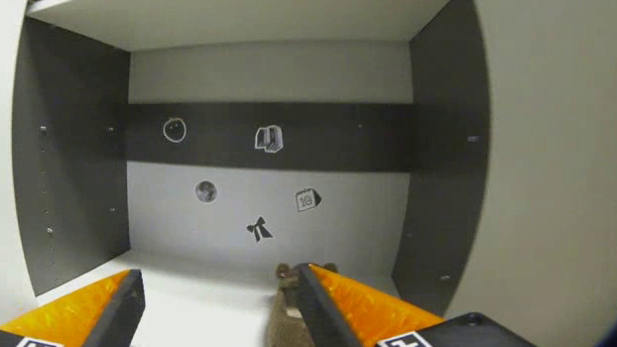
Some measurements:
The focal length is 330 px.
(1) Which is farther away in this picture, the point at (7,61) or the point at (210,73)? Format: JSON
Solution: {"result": "point at (210,73)"}
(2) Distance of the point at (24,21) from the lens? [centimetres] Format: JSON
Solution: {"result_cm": 21.1}
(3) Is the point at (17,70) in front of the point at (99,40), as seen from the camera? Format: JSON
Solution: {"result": true}
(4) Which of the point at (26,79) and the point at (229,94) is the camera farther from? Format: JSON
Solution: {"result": "point at (229,94)"}
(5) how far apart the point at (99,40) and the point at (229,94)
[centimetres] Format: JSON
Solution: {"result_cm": 24.4}
